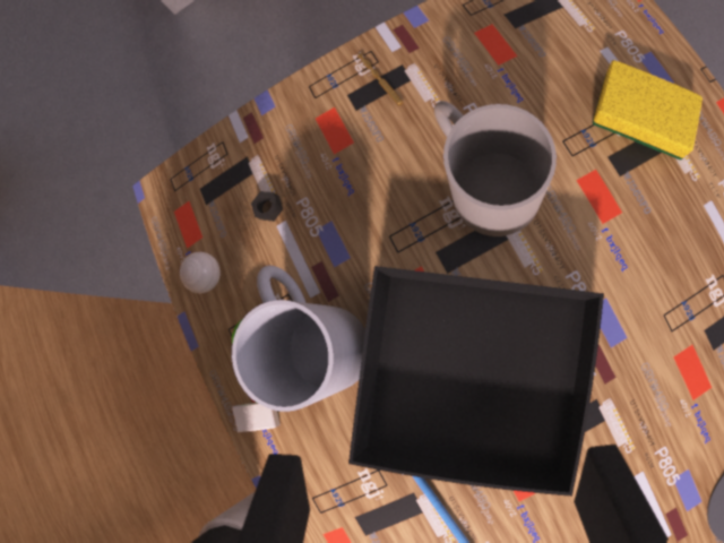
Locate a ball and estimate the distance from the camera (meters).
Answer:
(199, 273), 0.430 meters

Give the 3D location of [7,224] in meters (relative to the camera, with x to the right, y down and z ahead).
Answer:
(-1.429, -0.184, 1.556)

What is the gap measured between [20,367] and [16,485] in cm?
16.2

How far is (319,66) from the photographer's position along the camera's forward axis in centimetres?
46.5

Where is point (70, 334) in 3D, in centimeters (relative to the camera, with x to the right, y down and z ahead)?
(-44.7, 9.4, 63.7)

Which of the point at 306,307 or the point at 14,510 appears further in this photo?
the point at 14,510

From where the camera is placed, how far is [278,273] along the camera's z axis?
1.267 feet

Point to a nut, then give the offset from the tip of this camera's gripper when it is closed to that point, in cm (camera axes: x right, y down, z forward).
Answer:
[259,205], offset (-12.2, -12.2, 33.4)

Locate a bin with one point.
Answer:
[475, 380]

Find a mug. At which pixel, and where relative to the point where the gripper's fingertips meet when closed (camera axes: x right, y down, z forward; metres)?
(295,347), offset (-0.083, 0.011, 0.312)

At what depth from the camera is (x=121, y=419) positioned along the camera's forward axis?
2.131 ft

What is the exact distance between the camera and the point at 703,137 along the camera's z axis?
0.36 m

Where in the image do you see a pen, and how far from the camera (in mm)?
(440, 509), 380 mm

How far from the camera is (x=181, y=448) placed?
2.431 ft

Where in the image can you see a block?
(255,417)

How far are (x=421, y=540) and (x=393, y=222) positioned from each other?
293 mm

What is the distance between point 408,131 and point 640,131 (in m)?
0.21

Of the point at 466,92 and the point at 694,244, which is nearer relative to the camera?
the point at 694,244

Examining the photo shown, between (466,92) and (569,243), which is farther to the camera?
(466,92)

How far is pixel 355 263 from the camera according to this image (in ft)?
1.42

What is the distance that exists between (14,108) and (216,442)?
182.1 centimetres

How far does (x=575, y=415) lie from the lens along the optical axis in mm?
346

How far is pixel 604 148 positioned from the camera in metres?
0.39
